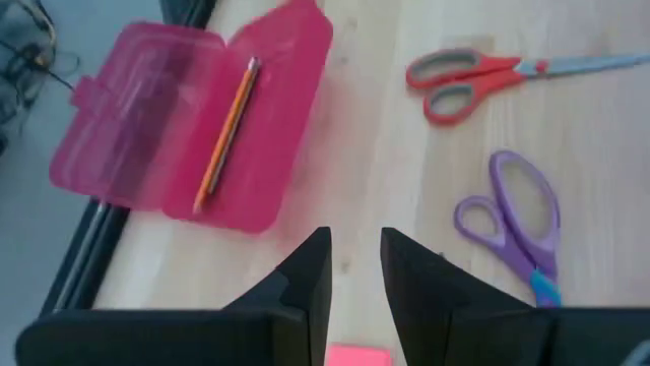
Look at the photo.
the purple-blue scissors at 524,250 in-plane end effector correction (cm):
right 13.6, down 7.2
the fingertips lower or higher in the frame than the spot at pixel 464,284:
higher
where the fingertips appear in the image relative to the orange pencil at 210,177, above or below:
below
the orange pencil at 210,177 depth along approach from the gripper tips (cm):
21.4
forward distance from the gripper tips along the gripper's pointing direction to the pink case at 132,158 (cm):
25.5
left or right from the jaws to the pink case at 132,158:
left
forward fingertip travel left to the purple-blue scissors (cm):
11.5
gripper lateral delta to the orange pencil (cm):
left 12.8
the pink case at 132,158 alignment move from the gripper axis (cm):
left 22.8, down 3.9
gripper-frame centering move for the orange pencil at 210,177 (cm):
left 12.8, down 4.9
